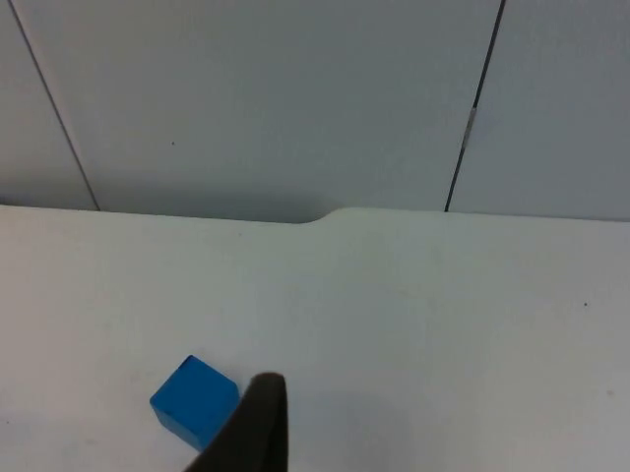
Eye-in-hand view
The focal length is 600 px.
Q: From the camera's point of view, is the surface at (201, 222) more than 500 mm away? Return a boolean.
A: True
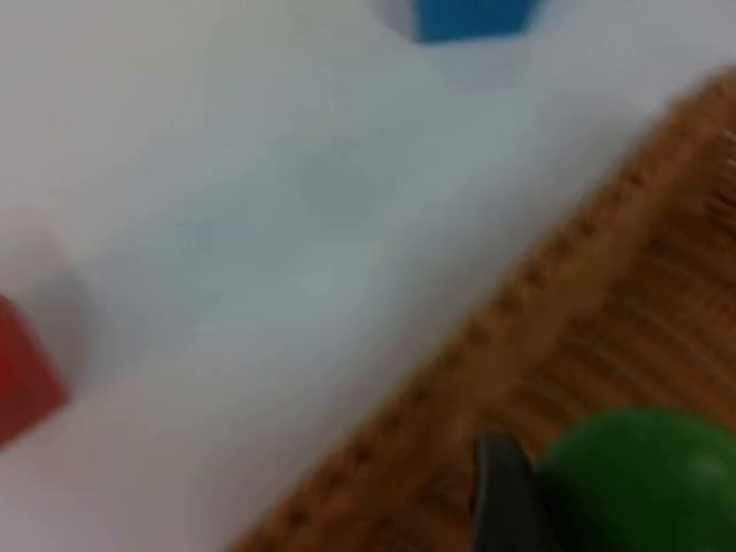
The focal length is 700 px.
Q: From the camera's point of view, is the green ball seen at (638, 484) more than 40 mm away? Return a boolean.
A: True
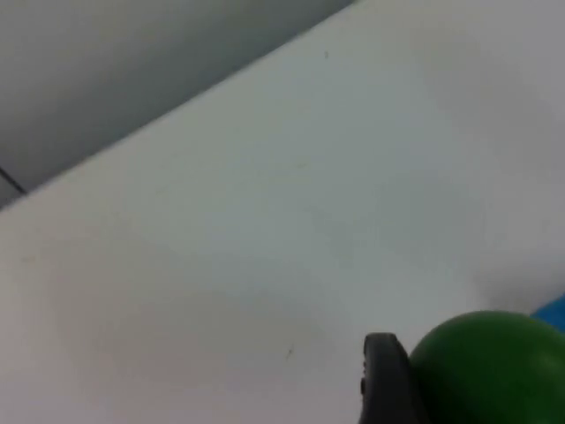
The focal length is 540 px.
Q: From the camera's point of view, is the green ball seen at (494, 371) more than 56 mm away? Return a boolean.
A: True
